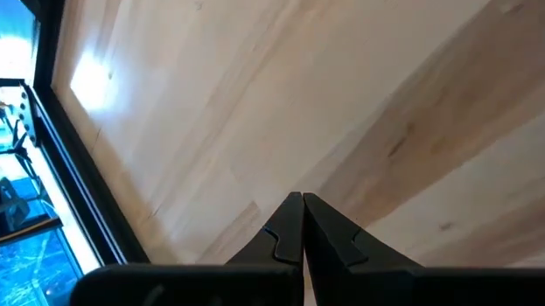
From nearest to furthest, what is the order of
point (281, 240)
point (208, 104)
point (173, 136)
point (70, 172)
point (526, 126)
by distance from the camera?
point (281, 240)
point (526, 126)
point (208, 104)
point (173, 136)
point (70, 172)

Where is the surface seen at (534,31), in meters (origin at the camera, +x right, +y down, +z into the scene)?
(0.095, -0.044, 0.102)

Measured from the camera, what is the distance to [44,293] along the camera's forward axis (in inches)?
97.41

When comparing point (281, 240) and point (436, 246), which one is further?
point (436, 246)

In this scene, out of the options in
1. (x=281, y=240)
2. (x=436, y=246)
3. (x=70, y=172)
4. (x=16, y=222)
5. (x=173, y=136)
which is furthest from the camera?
(x=16, y=222)

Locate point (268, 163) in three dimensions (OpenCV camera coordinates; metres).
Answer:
(-0.003, 0.007, 0.184)

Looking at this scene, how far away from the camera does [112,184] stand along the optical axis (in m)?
0.318

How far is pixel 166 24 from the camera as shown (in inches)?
8.57

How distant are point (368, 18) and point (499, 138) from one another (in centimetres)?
7.7

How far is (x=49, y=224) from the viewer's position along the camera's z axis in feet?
6.177

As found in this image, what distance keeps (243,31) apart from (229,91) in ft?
0.129

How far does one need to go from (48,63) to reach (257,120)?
12.94 inches

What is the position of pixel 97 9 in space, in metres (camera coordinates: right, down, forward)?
(-0.168, -0.138, 0.271)

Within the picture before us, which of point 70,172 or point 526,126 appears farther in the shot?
point 70,172

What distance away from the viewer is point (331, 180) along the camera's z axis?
0.160 meters

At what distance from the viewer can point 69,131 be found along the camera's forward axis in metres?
0.350

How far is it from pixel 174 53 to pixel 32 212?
3.041 meters

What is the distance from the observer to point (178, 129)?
232 millimetres

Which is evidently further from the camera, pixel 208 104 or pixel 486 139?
pixel 208 104

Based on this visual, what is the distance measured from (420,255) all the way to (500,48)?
9.8 centimetres

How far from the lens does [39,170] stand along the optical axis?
1.420ft

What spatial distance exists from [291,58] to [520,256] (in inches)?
5.55

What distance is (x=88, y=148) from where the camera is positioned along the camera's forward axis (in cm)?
33.8
